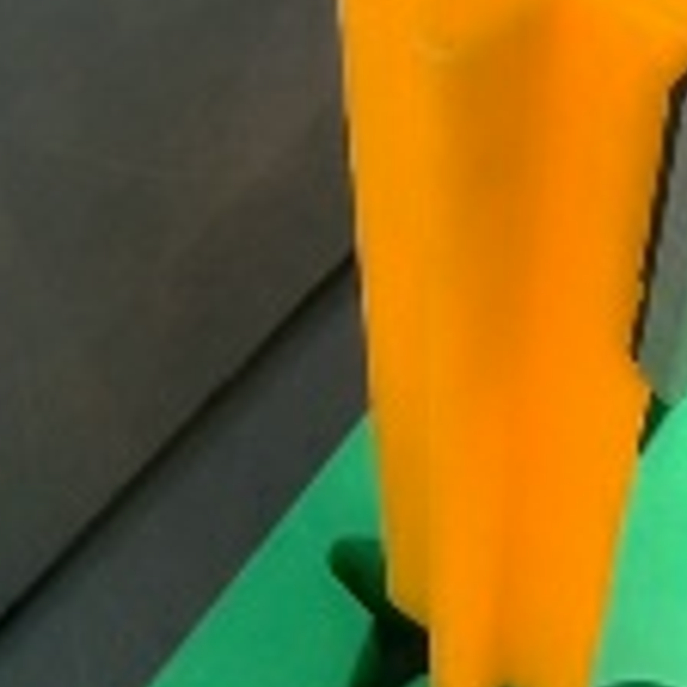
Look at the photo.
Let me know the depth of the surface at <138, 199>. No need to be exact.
approx. 33 cm
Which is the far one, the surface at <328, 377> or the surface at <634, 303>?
the surface at <328, 377>
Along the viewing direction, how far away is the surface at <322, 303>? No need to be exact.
approx. 37 cm
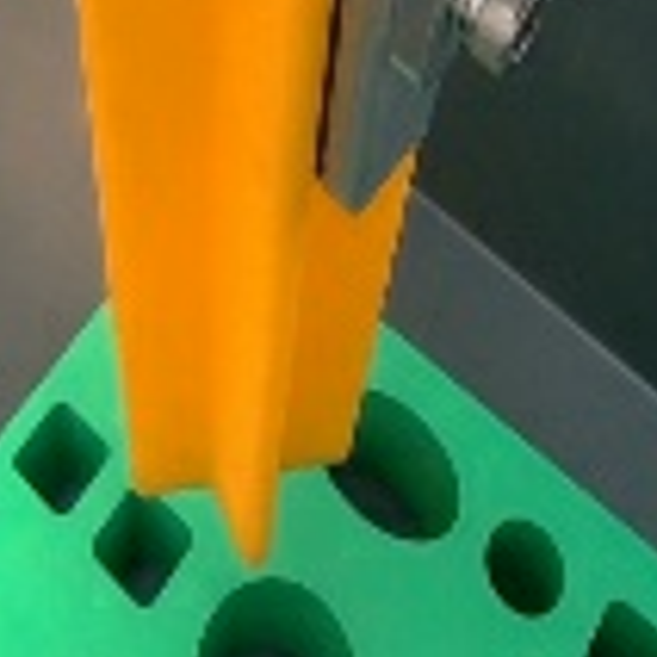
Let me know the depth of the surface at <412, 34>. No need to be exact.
approx. 12 cm
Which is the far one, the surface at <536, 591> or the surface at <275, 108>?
the surface at <536, 591>
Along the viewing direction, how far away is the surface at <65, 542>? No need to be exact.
approx. 33 cm
